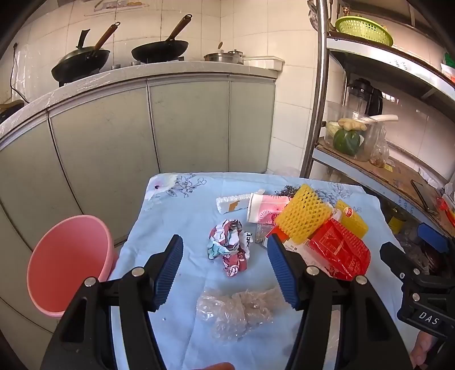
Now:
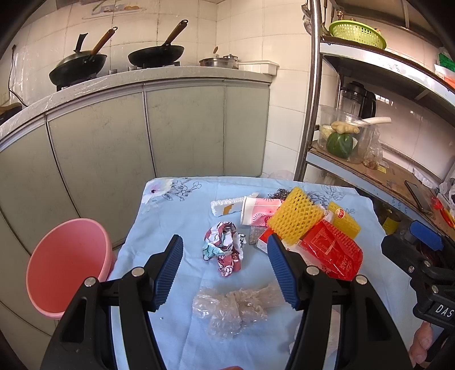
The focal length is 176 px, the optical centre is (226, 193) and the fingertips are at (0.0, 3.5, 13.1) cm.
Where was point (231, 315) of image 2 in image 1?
[236, 318]
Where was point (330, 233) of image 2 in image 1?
[338, 232]
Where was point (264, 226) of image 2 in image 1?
[270, 224]
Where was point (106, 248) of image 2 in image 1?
[108, 247]
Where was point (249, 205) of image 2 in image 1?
[255, 202]
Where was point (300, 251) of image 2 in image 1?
[306, 251]
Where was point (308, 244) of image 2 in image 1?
[316, 244]
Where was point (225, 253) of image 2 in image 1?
[230, 252]
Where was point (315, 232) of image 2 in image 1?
[323, 231]
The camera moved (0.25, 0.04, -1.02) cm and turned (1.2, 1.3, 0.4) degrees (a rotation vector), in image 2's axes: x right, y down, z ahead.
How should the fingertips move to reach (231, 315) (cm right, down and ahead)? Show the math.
In image 1: (236, 318)
Lens distortion: too large to triangulate
Depth ≈ 14.4 cm
Right of the camera ≈ 0.6 cm
Down from the camera ≈ 12.2 cm
From the fingertips = (right, down, depth) - fingertips = (0.6, 12.2, 14.4) - (0.0, 3.5, 13.1) = (0.6, 8.7, 1.3) cm
Would the fingertips close on that exact spot? no
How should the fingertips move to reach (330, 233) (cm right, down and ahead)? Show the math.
In image 1: (338, 232)
Lens distortion: too large to triangulate
Depth ≈ 20.9 cm
Right of the camera ≈ 14.5 cm
Down from the camera ≈ 5.6 cm
From the fingertips = (right, down, depth) - fingertips = (14.5, 5.6, 20.9) - (0.0, 3.5, 13.1) = (14.5, 2.1, 7.8) cm
Would the fingertips close on that exact spot? no
